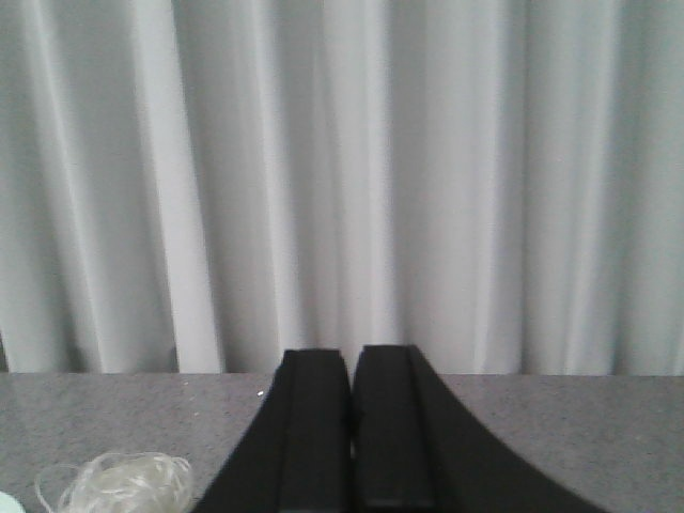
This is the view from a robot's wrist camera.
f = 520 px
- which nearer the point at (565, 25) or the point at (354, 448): The point at (354, 448)
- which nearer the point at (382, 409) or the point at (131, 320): The point at (382, 409)
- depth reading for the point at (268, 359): 78 centimeters
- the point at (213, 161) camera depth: 69 centimeters
